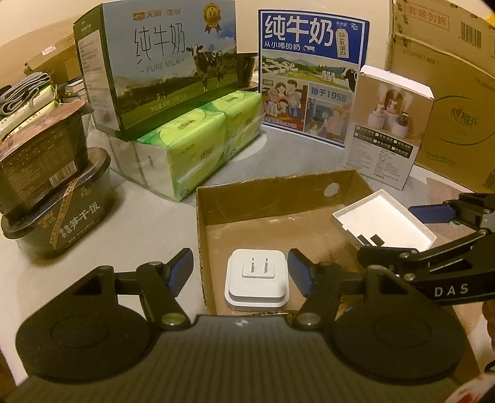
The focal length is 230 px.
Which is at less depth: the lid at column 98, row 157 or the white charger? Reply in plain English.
The white charger, I think.
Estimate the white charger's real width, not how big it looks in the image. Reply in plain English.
59 millimetres
